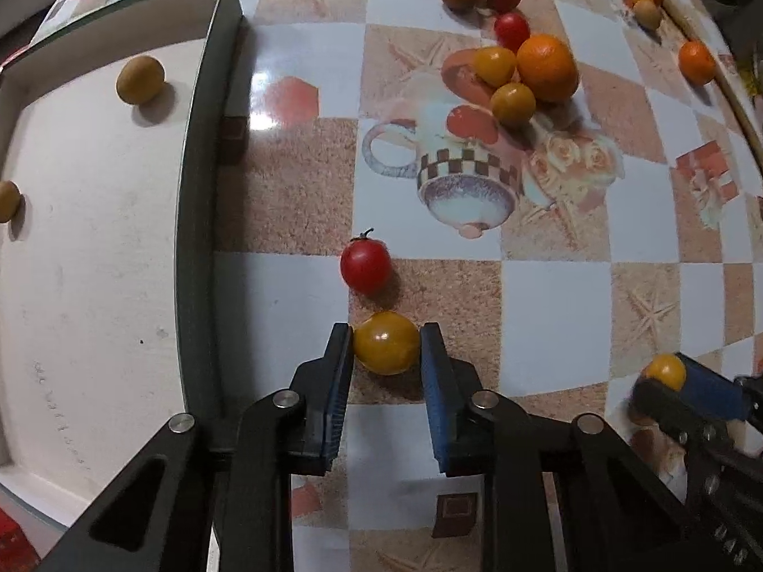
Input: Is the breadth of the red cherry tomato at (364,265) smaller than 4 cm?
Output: yes
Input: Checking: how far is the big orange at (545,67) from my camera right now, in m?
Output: 0.137 m
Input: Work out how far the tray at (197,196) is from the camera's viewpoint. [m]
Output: 0.120 m
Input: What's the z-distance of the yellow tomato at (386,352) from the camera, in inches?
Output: 4.6 in
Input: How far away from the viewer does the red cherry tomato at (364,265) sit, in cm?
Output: 12.6 cm
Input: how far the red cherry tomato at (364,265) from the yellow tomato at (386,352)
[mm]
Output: 32 mm
